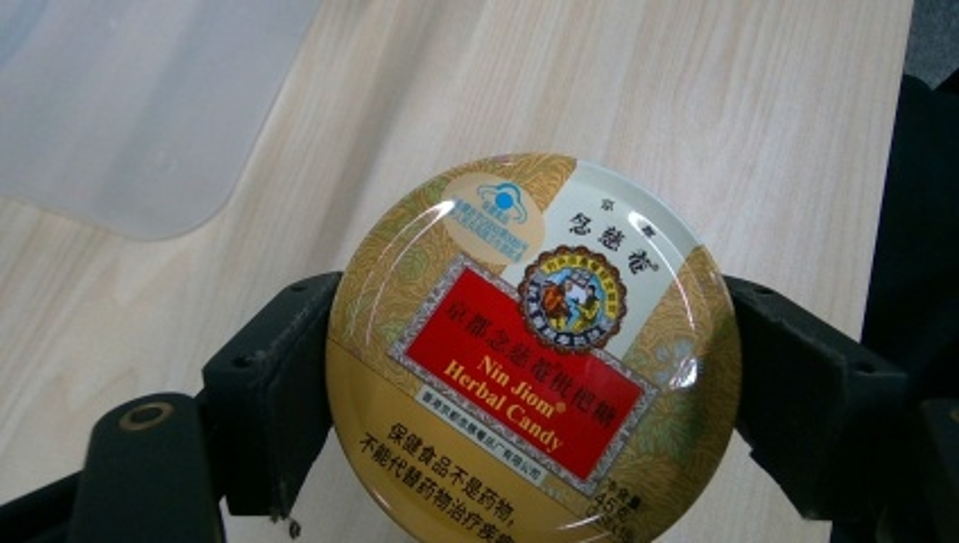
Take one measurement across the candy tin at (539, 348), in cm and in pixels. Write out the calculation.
Physical size ≈ 6.8 cm
Endpoints: (329, 348), (738, 348)
Size in the image = 738 - 329 = 409 px
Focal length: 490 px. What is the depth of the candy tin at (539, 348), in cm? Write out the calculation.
Distance from the camera = focal length * physical size / size in the image = 490 * 6.8 / 409 = 8.1 cm
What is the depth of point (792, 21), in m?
0.199
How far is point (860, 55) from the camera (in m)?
0.197
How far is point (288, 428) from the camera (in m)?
0.071
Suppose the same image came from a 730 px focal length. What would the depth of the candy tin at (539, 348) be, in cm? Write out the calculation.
Distance from the camera = focal length * physical size / size in the image = 730 * 6.8 / 409 = 12.1 cm
